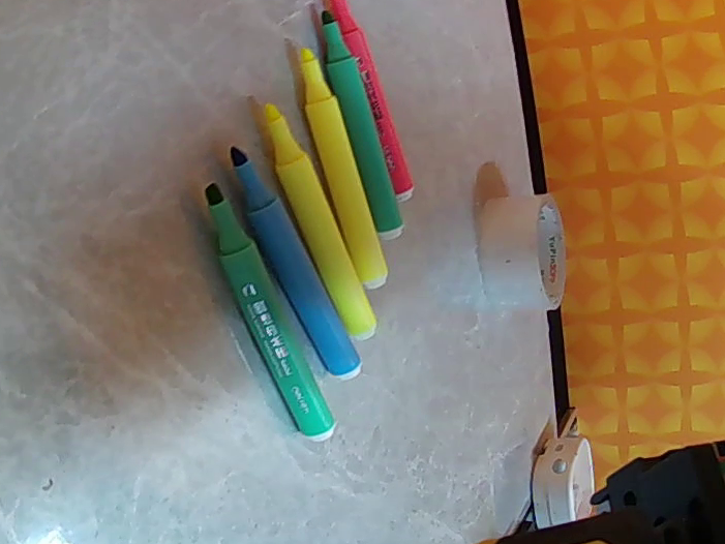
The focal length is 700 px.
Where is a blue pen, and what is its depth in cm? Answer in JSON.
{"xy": [274, 230], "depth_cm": 27.3}
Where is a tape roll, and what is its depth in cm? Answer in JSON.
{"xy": [522, 241], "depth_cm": 50.0}
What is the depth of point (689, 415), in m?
0.73
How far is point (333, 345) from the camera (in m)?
0.30
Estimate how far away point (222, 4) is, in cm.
26.7
